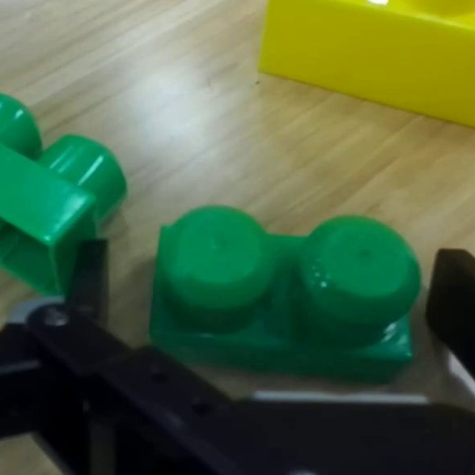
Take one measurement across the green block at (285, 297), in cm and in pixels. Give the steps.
Actual span ~ 3.3 cm
Edges: (278, 372), (291, 235)
Span in the image = sqrt((291 - 278)**2 + (372 - 235)**2) = 138 px
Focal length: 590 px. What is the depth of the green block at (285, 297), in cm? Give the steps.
Distance = focal length * actual span / span in the image = 590 * 3.3 / 138 = 14.1 cm
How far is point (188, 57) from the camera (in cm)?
21.1
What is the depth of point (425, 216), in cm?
17.4
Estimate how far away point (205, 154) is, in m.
0.188
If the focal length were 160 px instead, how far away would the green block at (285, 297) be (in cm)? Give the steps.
Distance = focal length * actual span / span in the image = 160 * 3.3 / 138 = 3.8 cm
